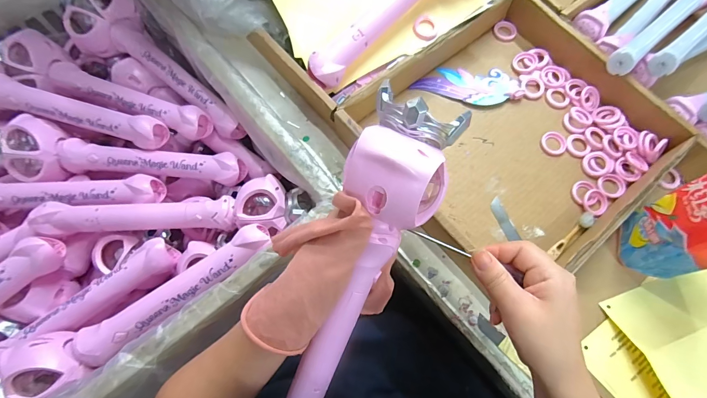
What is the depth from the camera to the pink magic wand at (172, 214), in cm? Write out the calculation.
Edge pixels: (28, 221), (285, 216)
Real size across the view ≈ 37.0 cm
Apparent size = sqrt((285 - 28)^2 + (221 - 216)^2) = 257 px
Focal length ≈ 330 px
Distance from the camera = focal length * real size / apparent size = 330 * 37.0 / 257 = 47.5 cm
